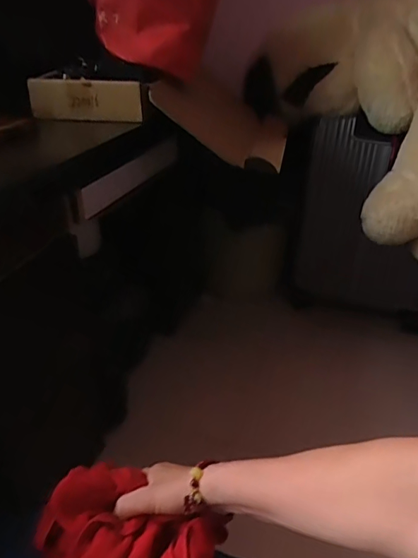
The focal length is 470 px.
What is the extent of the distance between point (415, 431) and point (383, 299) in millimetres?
454

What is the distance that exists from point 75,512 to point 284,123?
1.28m

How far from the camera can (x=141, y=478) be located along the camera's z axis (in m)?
0.51

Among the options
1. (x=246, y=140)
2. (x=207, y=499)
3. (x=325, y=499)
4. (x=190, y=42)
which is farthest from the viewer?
(x=246, y=140)

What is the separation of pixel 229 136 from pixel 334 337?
0.80 m

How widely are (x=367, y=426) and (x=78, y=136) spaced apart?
130.5cm

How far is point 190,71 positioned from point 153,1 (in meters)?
0.17

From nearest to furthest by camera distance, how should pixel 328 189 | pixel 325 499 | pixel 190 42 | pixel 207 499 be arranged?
1. pixel 325 499
2. pixel 207 499
3. pixel 190 42
4. pixel 328 189

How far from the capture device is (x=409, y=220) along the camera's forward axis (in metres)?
1.22

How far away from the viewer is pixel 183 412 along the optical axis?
153.6 cm

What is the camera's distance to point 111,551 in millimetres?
436

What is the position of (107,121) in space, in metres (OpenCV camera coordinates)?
(-0.225, -0.346, 1.056)

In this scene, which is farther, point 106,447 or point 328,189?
point 328,189

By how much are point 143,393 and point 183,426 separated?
0.610 feet

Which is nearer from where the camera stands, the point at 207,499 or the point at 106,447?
the point at 207,499

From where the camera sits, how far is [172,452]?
144.6 cm

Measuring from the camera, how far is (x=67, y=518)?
452 mm

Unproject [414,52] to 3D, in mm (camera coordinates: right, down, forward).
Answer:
(515, -565, 1220)

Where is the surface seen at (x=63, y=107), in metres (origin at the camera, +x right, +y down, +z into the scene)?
(-0.321, -0.376, 1.050)

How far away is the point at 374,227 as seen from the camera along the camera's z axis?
4.185 ft

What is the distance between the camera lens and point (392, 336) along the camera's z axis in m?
1.62

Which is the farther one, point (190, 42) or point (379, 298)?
point (379, 298)

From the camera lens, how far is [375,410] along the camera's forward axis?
1.60m
